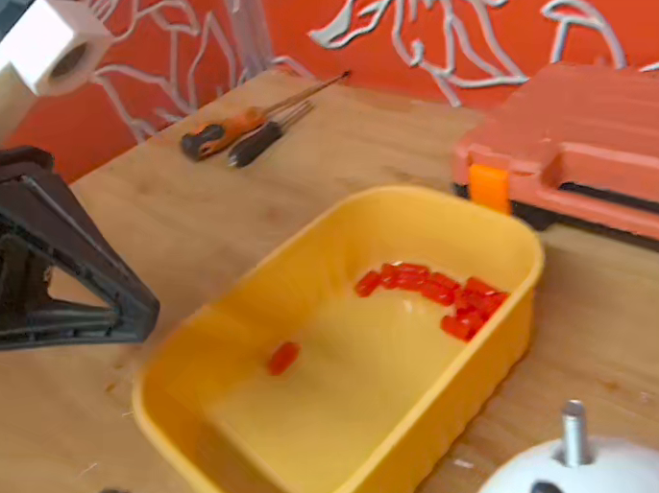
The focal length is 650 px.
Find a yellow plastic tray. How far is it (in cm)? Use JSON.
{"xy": [306, 449], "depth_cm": 39.1}
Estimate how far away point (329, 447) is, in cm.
38.9
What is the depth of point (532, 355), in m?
0.415
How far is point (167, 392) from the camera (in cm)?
39.4
